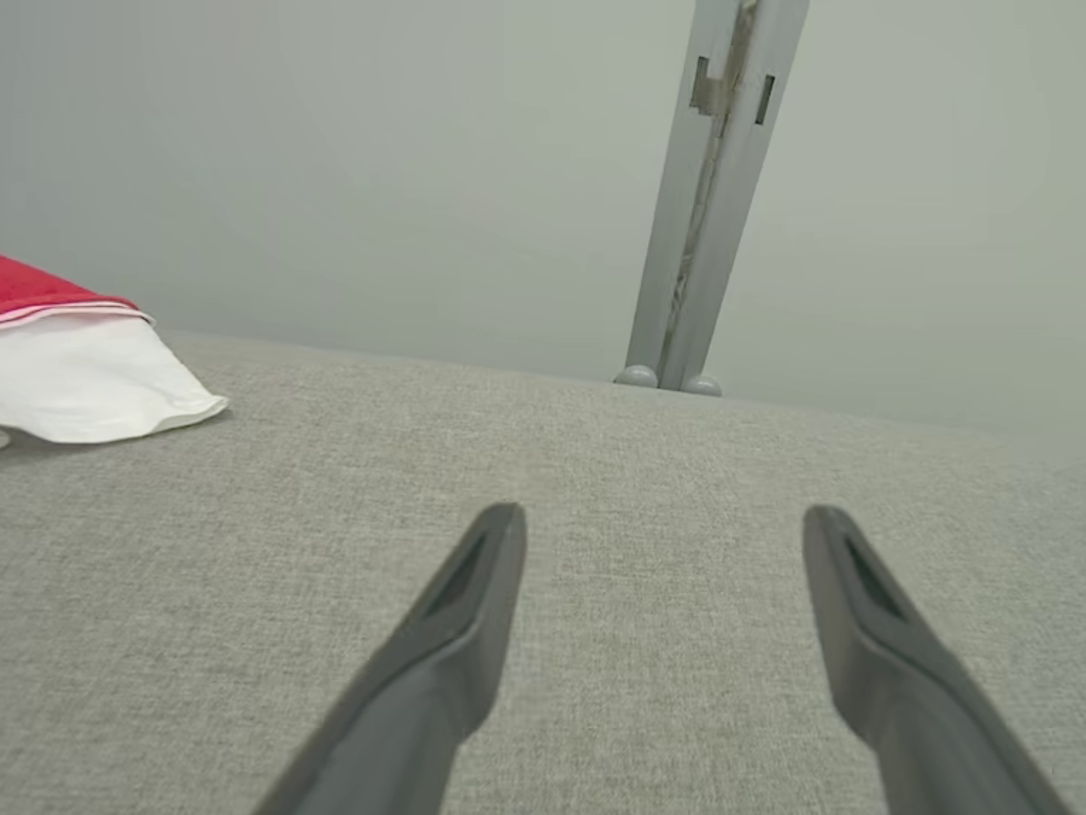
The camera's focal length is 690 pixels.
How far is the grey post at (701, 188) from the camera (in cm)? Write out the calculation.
Real span ~ 8.1 cm
Opposite edges: (660, 180), (753, 200)
Span in the image = sqrt((753 - 660)**2 + (200 - 180)**2) = 95 px
Distance from the camera = focal length * real span / span in the image = 690 * 8.1 / 95 = 58.8 cm
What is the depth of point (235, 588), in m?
0.192
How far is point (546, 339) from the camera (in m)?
0.636
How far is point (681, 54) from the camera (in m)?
0.513
